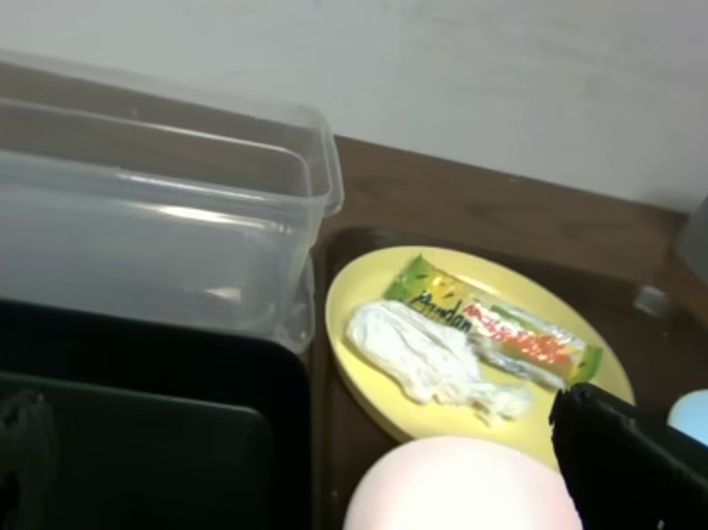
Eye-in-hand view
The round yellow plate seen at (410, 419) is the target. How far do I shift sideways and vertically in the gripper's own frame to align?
Right: 5.9 cm, down: 15.6 cm

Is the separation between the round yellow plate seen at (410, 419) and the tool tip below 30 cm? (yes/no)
Yes

